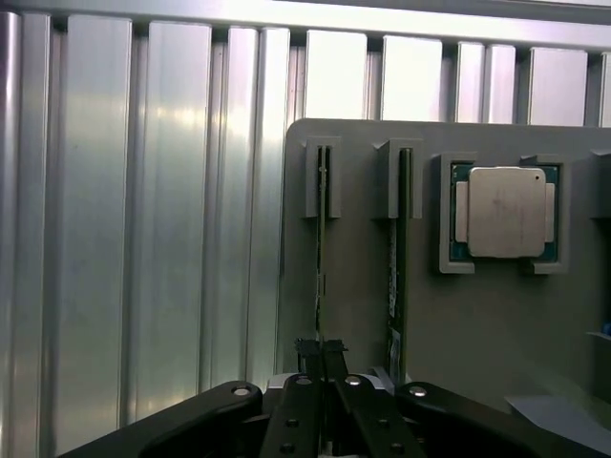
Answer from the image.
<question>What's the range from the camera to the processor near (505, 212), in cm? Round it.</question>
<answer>18cm</answer>
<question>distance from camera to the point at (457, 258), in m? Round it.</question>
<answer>0.18m</answer>
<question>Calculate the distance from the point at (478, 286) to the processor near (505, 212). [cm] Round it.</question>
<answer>4cm</answer>
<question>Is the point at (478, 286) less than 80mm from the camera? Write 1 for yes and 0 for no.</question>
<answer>0</answer>
